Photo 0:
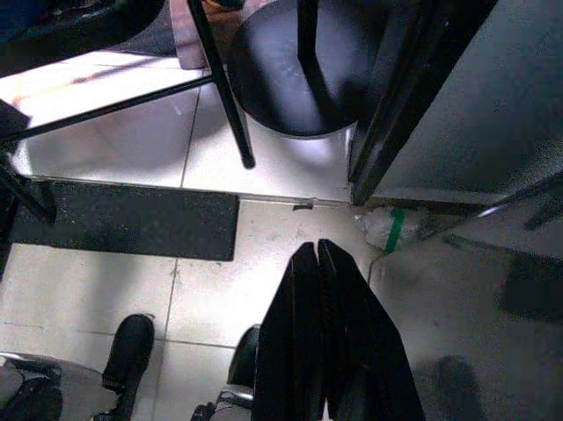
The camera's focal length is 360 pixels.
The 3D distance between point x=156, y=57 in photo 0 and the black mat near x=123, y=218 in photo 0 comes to 357 millimeters.
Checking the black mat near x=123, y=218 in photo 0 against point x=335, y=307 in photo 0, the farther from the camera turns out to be the black mat near x=123, y=218 in photo 0.
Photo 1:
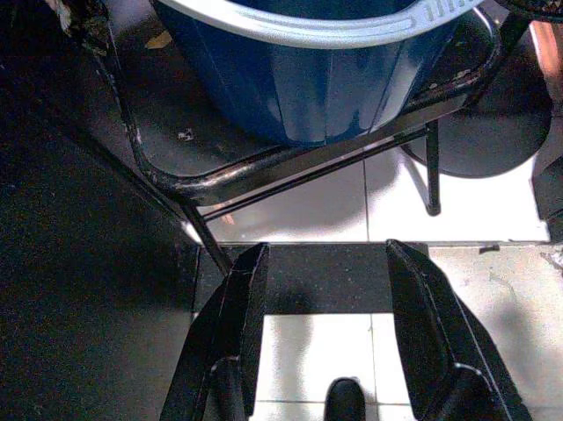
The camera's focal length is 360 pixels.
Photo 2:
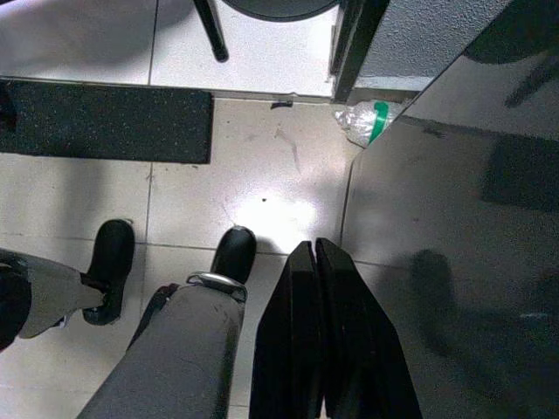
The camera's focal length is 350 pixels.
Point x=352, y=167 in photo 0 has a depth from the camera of 646 millimeters.
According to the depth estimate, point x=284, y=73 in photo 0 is 715 millimeters from the camera.
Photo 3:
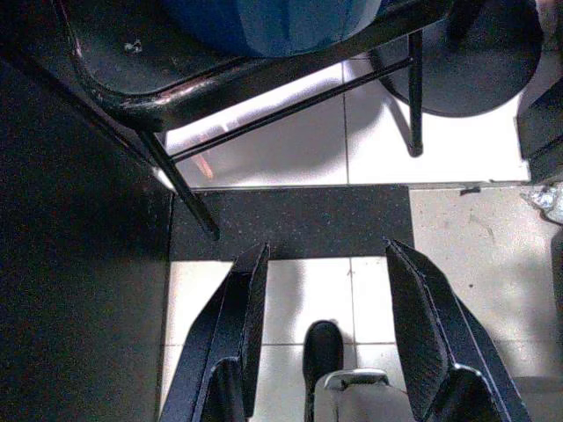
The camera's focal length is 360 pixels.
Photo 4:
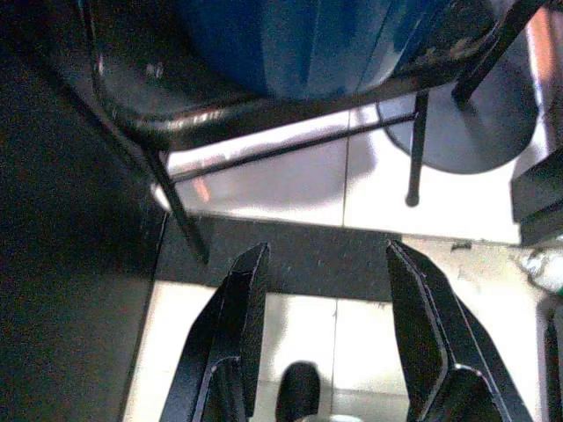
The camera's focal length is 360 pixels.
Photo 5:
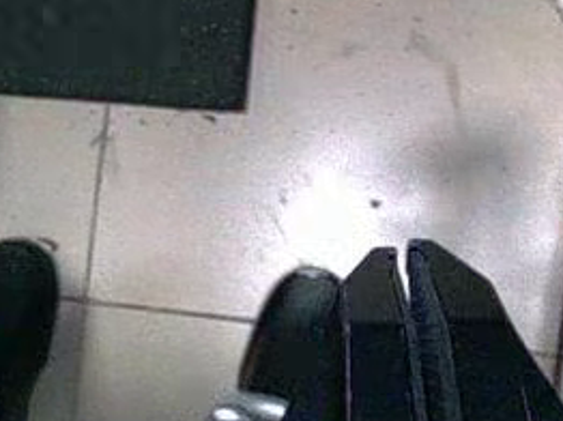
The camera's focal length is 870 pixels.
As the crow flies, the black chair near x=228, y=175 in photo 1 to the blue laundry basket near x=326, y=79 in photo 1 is 130 millimeters.
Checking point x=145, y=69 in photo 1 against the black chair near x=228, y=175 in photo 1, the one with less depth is the black chair near x=228, y=175 in photo 1.
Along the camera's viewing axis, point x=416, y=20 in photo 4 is 269 millimeters out.
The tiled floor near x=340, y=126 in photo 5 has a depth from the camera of 648 millimeters.
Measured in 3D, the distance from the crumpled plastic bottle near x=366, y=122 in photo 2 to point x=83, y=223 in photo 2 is 539 millimeters.
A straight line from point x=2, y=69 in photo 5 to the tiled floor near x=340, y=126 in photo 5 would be 258 millimeters long.
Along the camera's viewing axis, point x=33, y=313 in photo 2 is 384 millimeters out.
